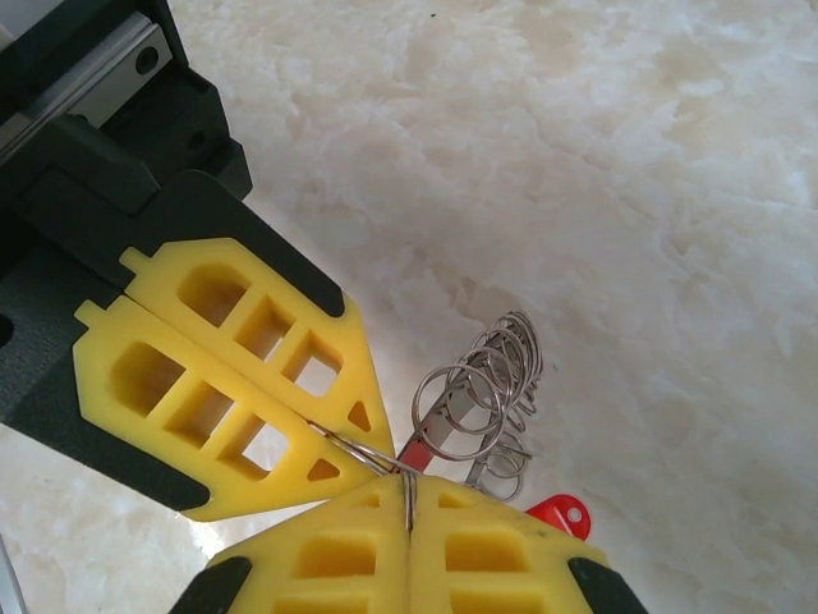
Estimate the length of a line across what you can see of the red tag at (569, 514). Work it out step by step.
True size ≈ 2.2 cm
Edge pixels: (543, 501), (591, 525)
Size in the image = √((591 - 543)² + (525 - 501)²) = 54 px
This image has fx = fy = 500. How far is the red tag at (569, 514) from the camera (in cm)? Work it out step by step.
Depth = focal length × true size / size in the image = 500 × 2.2 / 54 = 20.4 cm
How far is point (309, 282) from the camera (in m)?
0.102
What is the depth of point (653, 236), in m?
0.278
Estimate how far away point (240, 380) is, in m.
0.095
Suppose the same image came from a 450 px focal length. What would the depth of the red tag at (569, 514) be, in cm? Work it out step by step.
Depth = focal length × true size / size in the image = 450 × 2.2 / 54 = 18.3 cm
